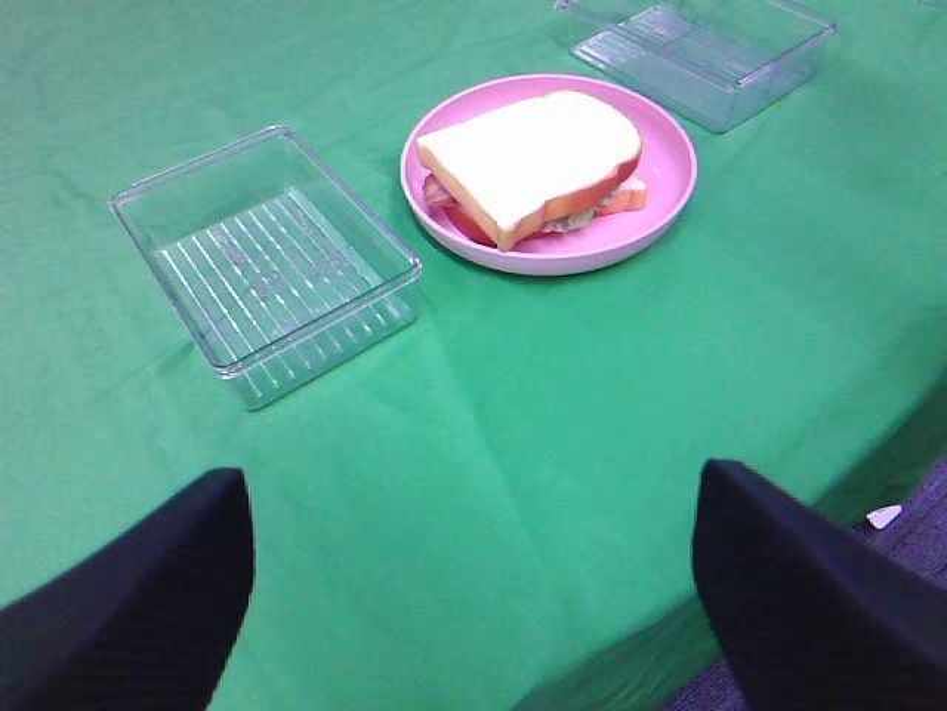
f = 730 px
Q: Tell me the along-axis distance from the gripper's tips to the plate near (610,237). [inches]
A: 15.3 in
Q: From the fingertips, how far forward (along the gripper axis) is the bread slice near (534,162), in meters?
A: 0.401 m
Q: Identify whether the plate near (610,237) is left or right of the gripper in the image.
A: right
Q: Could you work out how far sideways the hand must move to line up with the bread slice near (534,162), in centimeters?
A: 4.9 cm to the right
